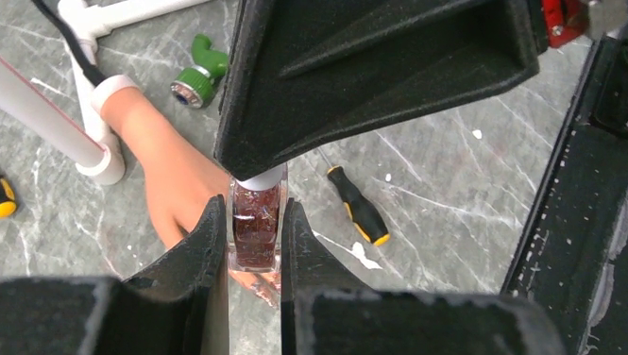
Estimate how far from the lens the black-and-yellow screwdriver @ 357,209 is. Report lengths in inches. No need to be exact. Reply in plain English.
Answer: The depth is 15 inches.
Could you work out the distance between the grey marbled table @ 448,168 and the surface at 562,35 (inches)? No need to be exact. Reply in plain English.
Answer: Straight line: 14 inches.
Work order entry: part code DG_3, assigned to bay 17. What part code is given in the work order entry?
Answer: The part code given is DG_3.
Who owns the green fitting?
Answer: The photo cannot show that.
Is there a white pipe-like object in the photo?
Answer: Yes, white pipe-like pieces are visible at the upper left.
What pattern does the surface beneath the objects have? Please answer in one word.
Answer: Marbled
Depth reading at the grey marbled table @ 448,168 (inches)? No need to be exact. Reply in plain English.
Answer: About 17 inches from the camera.
